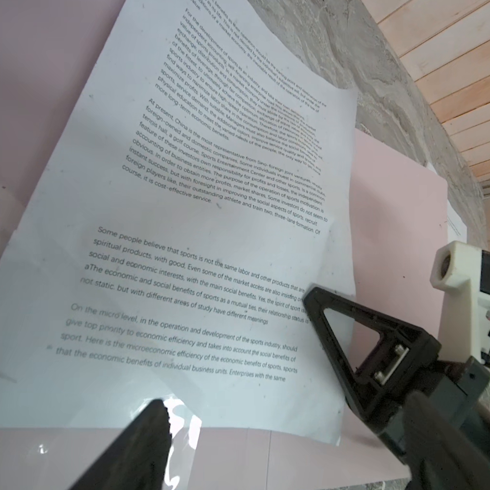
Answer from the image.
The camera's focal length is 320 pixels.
(1) The distance from the gripper fingertips to the sheet seen at (184, 224) is what?
Solution: around 0.140 m
